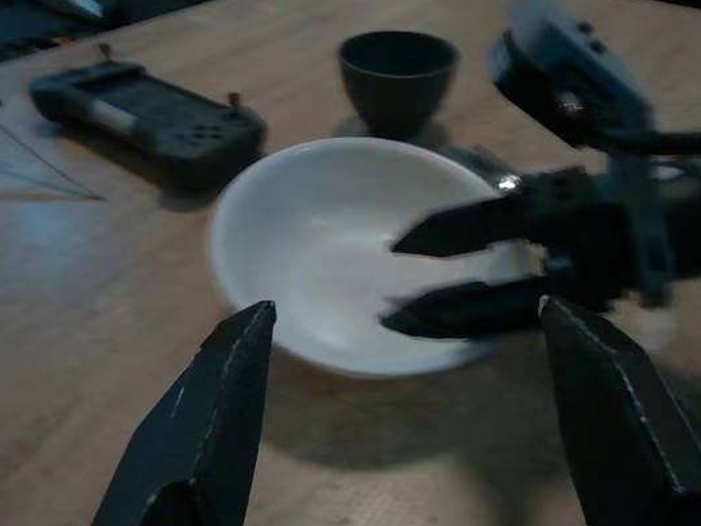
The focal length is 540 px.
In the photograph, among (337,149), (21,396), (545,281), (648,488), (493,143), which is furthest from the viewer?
(493,143)

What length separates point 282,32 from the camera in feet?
2.092

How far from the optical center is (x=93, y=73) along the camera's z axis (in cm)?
44.8

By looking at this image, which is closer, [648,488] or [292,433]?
[648,488]

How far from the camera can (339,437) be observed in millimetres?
245

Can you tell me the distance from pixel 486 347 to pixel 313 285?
0.114 m

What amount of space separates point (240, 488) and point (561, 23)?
0.183 m

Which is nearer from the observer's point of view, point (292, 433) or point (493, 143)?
point (292, 433)

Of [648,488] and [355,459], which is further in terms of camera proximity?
[355,459]

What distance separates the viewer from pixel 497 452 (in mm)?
241

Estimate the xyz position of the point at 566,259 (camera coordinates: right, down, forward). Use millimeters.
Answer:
(85, -2, 211)

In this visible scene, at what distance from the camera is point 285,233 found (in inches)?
12.42

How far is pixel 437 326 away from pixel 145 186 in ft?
0.861

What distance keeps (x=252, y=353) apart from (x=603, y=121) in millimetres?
159

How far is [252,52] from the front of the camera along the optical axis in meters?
0.585

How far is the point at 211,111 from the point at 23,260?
0.166m

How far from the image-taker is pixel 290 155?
31.5 cm

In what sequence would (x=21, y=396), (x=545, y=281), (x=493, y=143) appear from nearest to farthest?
(x=545, y=281)
(x=21, y=396)
(x=493, y=143)

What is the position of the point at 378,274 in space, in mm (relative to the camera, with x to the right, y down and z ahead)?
(17, 7, 311)

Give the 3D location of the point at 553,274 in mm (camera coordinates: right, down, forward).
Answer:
(80, 5, 211)

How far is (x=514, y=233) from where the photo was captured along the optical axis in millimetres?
249

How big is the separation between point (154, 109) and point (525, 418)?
1.115 feet

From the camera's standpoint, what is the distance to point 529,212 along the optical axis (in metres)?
0.214
